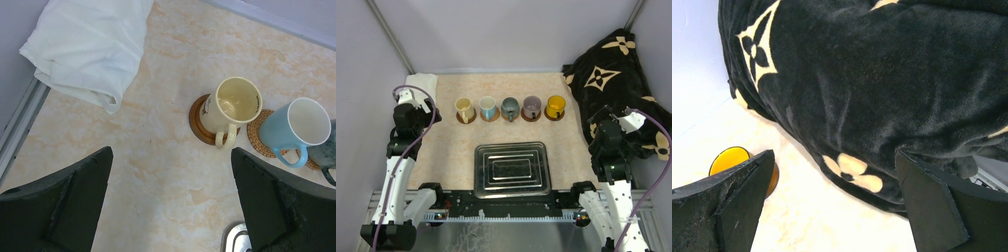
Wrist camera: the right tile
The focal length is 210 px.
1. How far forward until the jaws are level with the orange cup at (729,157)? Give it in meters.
0.134 meters
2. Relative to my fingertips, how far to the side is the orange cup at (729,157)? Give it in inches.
8.4 inches to the left
